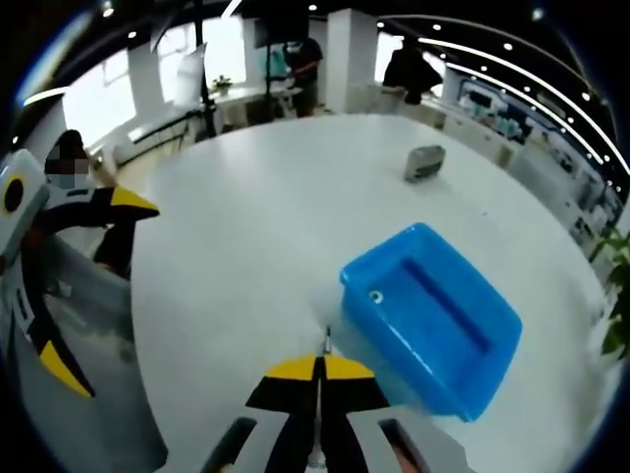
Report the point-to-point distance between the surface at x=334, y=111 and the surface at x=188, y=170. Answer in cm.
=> Best guess: 386.2 centimeters.
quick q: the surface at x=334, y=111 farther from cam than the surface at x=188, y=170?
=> Yes
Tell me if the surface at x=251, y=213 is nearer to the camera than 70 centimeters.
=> Yes
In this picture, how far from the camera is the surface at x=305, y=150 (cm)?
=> I'd estimate 46.8 centimeters.
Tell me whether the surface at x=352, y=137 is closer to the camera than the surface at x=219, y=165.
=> No
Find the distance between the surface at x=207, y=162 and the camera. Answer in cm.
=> About 43.8 centimeters.
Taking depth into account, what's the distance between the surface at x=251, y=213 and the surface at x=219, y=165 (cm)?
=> Approximately 21.3 centimeters.
